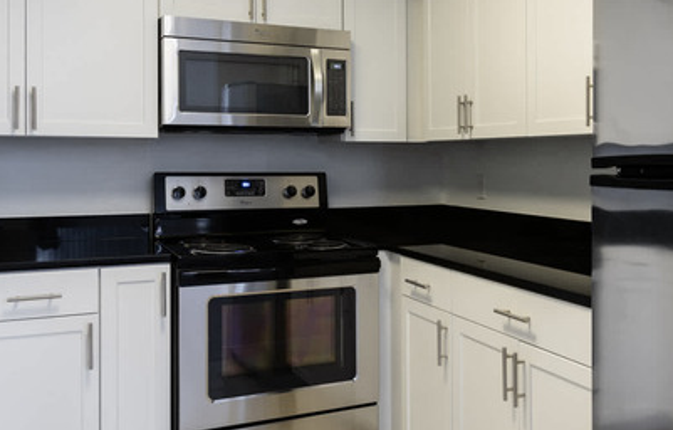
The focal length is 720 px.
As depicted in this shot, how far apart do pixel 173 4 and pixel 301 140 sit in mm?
816

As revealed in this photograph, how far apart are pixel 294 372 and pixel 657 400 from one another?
1.63 meters

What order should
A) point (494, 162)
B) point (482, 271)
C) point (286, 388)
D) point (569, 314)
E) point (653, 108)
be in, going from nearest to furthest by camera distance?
point (653, 108) → point (569, 314) → point (482, 271) → point (286, 388) → point (494, 162)

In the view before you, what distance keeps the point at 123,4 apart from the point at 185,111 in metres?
0.44

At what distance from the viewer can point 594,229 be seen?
1.36 meters

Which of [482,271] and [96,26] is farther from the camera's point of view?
[96,26]

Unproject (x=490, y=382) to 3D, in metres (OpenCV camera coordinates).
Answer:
(0.47, 0.51, 2.17)

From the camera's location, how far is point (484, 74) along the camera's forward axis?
261cm

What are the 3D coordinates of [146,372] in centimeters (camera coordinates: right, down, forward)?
(-64, 54, 253)

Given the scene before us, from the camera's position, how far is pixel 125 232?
2987 millimetres

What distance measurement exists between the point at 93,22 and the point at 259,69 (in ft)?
1.99

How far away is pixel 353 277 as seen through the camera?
273 cm

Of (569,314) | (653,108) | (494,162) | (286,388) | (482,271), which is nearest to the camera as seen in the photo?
(653,108)

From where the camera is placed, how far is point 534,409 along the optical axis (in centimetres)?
195

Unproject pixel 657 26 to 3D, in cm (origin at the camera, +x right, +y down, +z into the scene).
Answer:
(55, -32, 119)

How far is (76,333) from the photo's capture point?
243 cm

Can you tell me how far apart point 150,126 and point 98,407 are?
1.01 m

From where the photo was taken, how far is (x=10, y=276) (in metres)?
2.35

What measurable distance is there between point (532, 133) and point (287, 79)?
102 centimetres

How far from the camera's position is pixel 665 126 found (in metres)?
1.18

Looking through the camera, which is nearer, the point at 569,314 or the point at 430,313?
the point at 569,314

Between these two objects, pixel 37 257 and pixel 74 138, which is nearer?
pixel 37 257

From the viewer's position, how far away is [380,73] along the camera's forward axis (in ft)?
10.0
